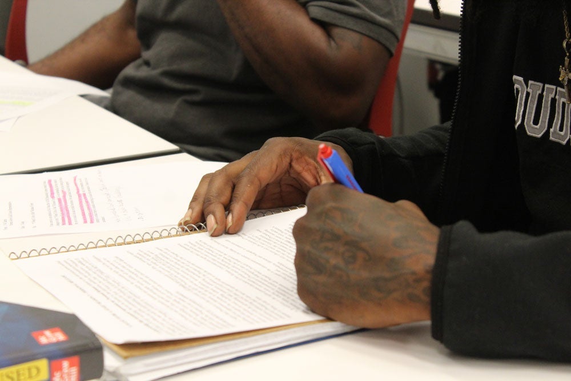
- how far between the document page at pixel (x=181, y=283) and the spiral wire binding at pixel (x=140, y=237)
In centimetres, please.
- I'd say 12.4 cm.
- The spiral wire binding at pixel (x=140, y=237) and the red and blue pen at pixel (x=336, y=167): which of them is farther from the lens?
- The more distant is the spiral wire binding.
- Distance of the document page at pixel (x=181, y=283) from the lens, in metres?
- Estimated at 0.757 m.
